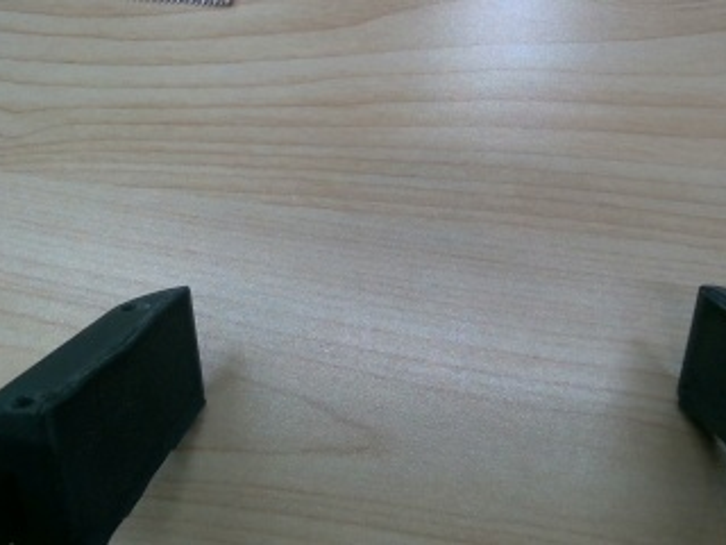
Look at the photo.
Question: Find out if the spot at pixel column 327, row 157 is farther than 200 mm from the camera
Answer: No

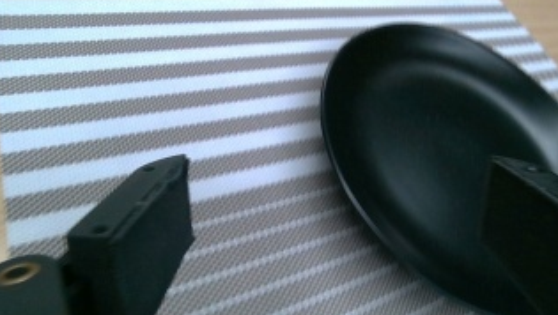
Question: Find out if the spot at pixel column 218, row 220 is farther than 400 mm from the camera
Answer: No

